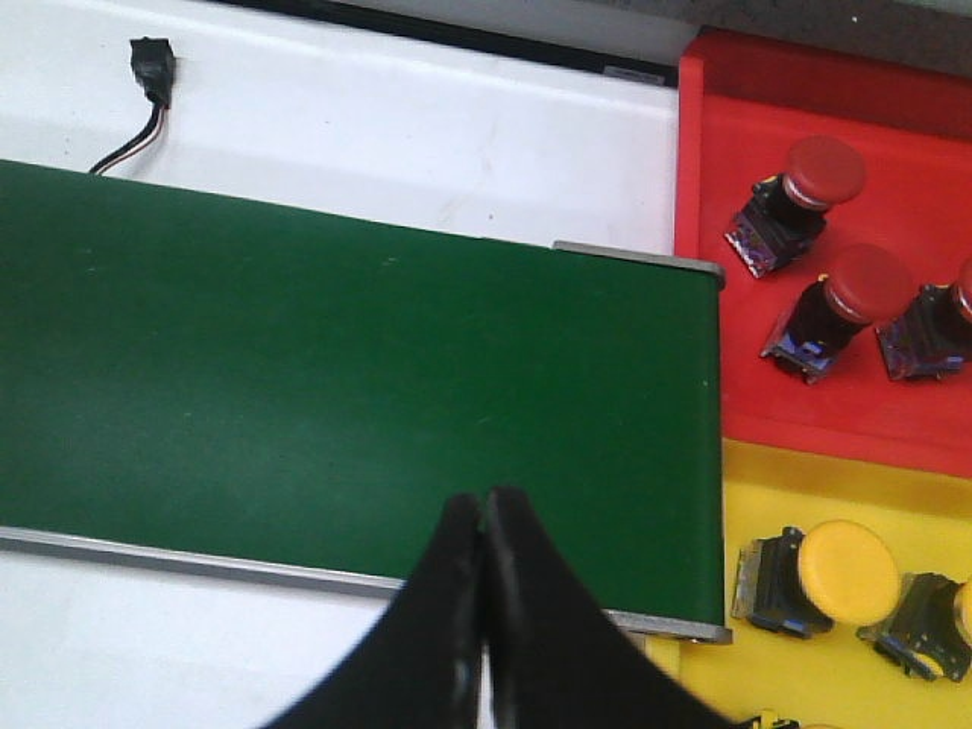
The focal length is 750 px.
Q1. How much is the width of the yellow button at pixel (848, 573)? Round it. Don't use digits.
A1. four centimetres

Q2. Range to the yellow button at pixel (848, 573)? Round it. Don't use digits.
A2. twenty-eight centimetres

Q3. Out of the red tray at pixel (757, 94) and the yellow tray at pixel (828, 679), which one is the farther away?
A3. the red tray

